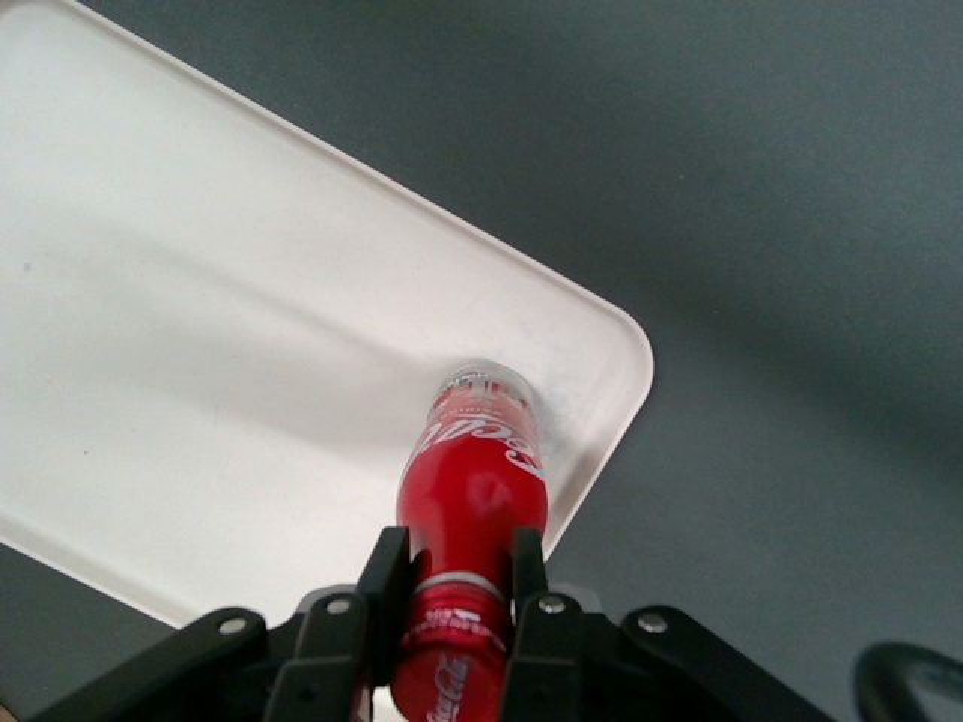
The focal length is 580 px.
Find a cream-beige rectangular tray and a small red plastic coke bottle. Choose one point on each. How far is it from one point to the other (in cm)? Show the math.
Cream-beige rectangular tray: pixel (238, 315), depth ~ 29.7 cm
Small red plastic coke bottle: pixel (473, 485), depth ~ 16.5 cm
Gap across the image ~ 13.8 cm
Depth gap = 29.7 - 16.5 = 13.2 cm
Straight-line distance = sqrt(gap across the image**2 + depth gap**2) = sqrt(13.8**2 + 13.2**2) = 19.1 cm
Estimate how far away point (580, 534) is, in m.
0.32
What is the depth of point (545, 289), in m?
0.29
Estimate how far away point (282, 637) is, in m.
0.10
